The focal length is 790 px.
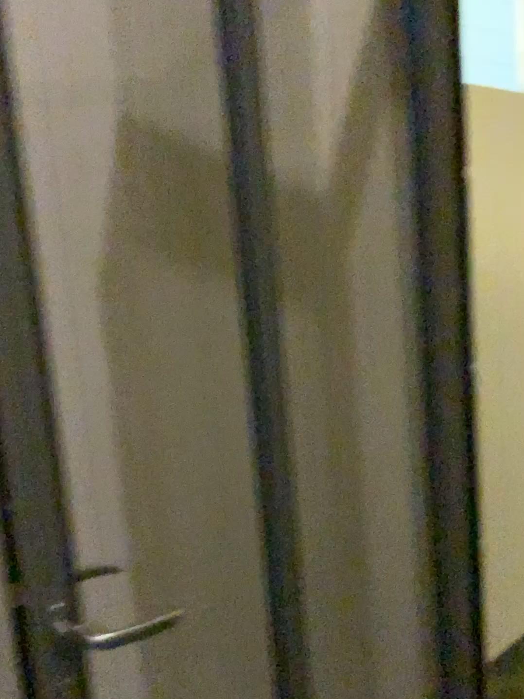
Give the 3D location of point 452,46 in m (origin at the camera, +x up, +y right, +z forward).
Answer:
(0.56, 0.35, 1.49)

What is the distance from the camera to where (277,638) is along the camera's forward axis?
128 cm

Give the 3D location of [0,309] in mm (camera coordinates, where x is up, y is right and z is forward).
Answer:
(49, -324, 968)

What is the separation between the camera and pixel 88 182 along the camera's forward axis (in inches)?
53.8

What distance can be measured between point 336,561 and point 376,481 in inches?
8.7

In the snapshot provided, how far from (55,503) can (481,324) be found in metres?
1.82

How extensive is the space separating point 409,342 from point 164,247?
48 cm

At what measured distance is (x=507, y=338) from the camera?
101 inches

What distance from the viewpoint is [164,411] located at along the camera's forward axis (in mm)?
1381

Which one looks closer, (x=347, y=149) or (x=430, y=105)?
(x=430, y=105)

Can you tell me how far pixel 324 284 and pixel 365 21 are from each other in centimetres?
49

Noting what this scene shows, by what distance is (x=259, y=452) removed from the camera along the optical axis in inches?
47.8

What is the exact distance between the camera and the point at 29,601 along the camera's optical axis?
3.37 ft

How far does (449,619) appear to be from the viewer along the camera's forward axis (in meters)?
1.48

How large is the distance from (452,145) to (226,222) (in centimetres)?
44

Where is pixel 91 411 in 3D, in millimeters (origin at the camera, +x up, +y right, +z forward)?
(-118, -321, 1471)

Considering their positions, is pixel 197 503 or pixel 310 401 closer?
pixel 197 503

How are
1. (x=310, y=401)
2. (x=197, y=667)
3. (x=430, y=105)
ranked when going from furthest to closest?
(x=310, y=401) > (x=197, y=667) > (x=430, y=105)

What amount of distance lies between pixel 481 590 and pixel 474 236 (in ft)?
3.82

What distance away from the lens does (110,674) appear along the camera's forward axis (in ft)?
5.17

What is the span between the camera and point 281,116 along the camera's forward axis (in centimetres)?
156

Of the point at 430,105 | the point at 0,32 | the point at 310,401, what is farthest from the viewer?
the point at 310,401

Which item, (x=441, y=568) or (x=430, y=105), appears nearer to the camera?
(x=430, y=105)
